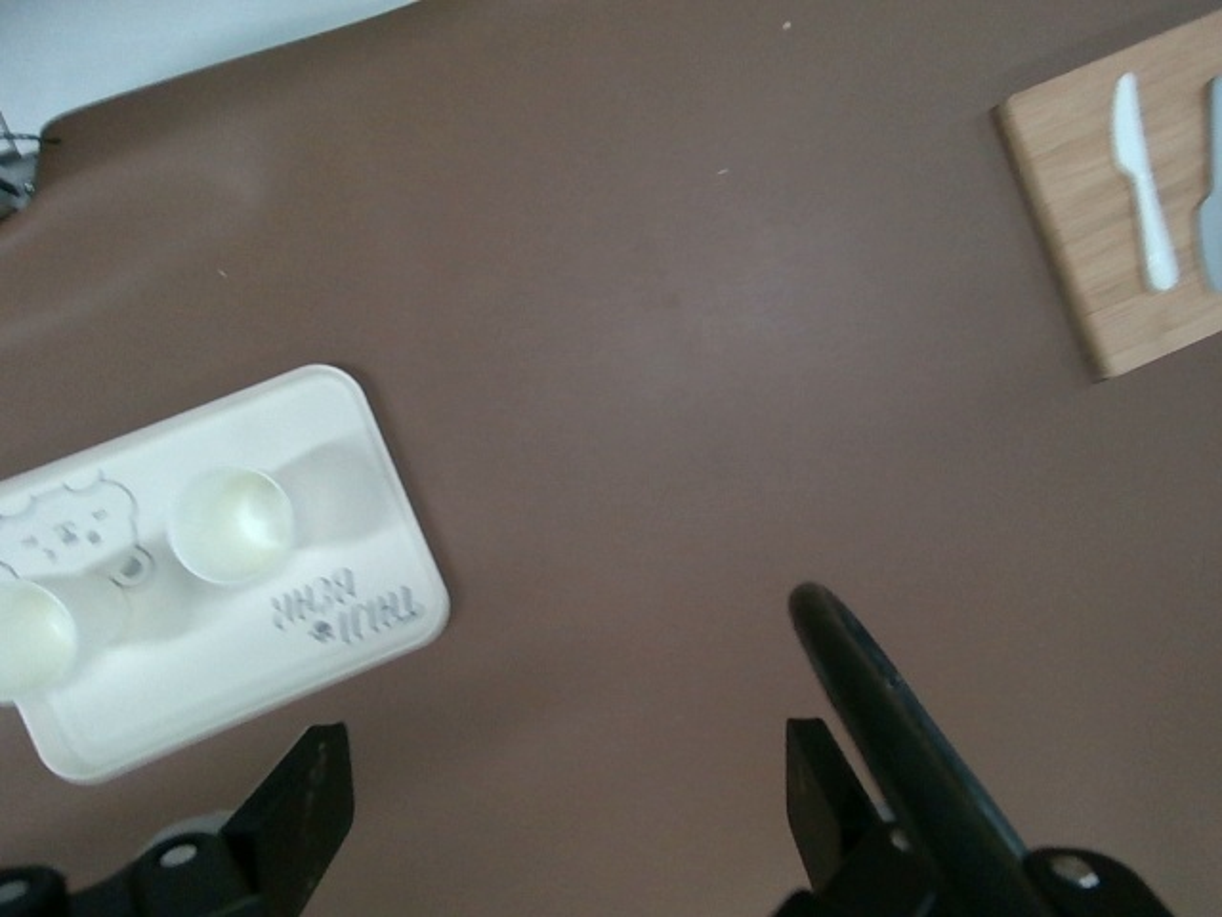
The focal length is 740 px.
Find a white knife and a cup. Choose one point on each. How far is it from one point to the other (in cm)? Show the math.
White knife: pixel (1131, 151), depth ≈ 58.3 cm
Cup: pixel (231, 516), depth ≈ 54.5 cm
Offset across the image ≈ 75.2 cm
Depth offset = 58.3 - 54.5 = 3.8 cm
Straight-line distance = sqrt(offset across the image^2 + depth offset^2) = sqrt(75.2^2 + 3.8^2) = 75.3 cm
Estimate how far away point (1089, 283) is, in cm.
58.5
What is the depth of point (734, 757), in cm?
58.1
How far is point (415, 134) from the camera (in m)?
0.554
